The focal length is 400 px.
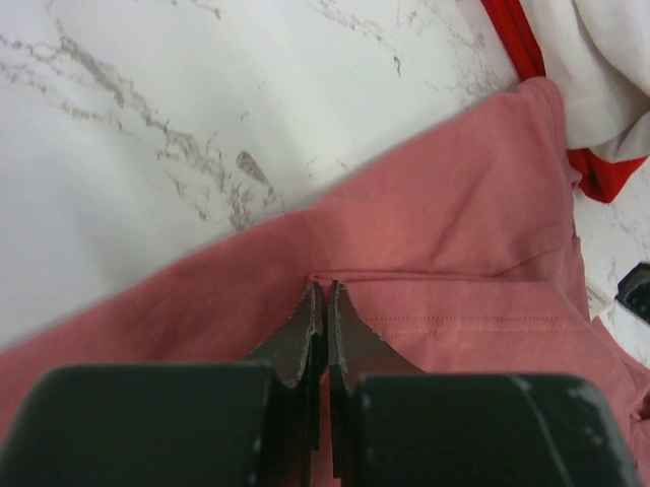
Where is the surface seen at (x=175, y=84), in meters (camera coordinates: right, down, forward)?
(-0.057, -0.059, 0.145)

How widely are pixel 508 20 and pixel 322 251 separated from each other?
17.2cm

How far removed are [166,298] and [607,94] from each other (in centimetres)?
22.2

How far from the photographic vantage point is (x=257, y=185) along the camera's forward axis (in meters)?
0.16

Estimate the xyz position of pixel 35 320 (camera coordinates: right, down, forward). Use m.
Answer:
(-0.090, 0.023, 0.120)

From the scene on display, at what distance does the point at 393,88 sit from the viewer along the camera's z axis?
0.19 m

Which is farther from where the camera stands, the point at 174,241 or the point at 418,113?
the point at 418,113

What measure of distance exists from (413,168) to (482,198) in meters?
0.04

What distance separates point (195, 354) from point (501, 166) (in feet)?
0.52

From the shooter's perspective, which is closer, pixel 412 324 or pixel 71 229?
pixel 71 229

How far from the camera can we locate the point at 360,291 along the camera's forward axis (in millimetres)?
158

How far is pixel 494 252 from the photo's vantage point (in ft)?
0.60

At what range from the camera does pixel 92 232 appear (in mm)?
129

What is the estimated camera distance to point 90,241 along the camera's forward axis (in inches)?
5.07

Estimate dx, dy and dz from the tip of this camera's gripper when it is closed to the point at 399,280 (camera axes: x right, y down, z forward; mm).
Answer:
(30, -4, 16)

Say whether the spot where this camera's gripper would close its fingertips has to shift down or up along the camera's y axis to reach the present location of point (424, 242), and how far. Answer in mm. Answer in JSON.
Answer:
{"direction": "up", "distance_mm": 20}

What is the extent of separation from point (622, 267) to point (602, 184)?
67 millimetres

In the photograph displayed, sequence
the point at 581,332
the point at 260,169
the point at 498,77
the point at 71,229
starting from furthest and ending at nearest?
the point at 498,77 > the point at 581,332 > the point at 260,169 > the point at 71,229

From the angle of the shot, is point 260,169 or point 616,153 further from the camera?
point 616,153

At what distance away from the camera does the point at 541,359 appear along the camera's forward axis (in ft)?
0.58

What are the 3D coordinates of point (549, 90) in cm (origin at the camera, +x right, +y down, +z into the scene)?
(11.2, -7.9, 20.2)

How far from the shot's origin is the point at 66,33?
0.13 meters

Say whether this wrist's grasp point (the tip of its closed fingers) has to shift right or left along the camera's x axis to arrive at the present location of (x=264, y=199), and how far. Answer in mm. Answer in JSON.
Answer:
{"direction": "left", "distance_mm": 24}

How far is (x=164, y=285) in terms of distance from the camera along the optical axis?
13.1cm

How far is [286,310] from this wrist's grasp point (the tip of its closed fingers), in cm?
1.6

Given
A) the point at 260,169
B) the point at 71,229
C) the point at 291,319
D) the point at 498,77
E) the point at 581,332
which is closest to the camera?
the point at 291,319
